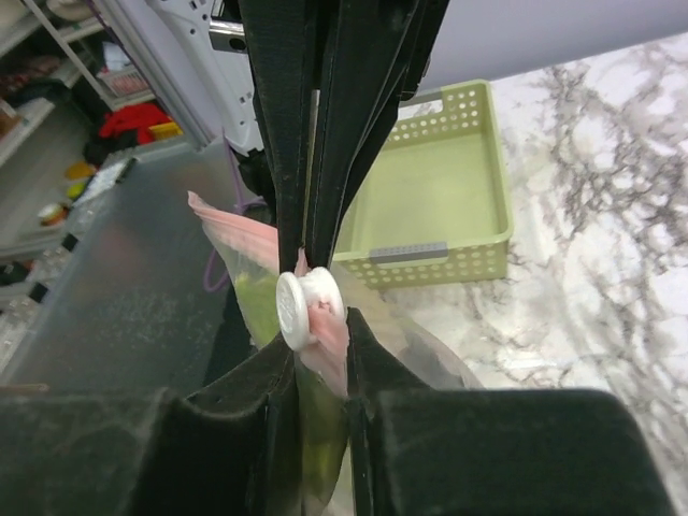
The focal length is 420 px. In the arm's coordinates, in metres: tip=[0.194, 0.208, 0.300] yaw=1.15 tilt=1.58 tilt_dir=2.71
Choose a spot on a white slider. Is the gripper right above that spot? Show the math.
White slider: pixel (297, 295)
Going straight down, the gripper lands at: (329, 316)
Error right in the image ≈ 0.002 m
Error up in the image ≈ -0.013 m, after correcting for the viewing angle (in raw pixels, the point is above the landing spot)
Image right, in the arm's axes = (cos(yaw), sin(yaw)) = (cos(1.15), sin(1.15)) = (0.408, 0.913)
Image up, in the arm's axes = (-sin(yaw), cos(yaw)) = (-0.913, 0.408)
Move = error right × image right + error up × image up = 0.002 × (0.408, 0.913) + (-0.013) × (-0.913, 0.408) = (0.013, -0.003) m
Target = tip + move = (0.194, 0.208) + (0.013, -0.003) = (0.207, 0.205) m
Distance to move = √(0.013² + (-0.003)²) = 0.013 m
Lined up (within 0.02 m)? 0.013 < 0.02, so yes
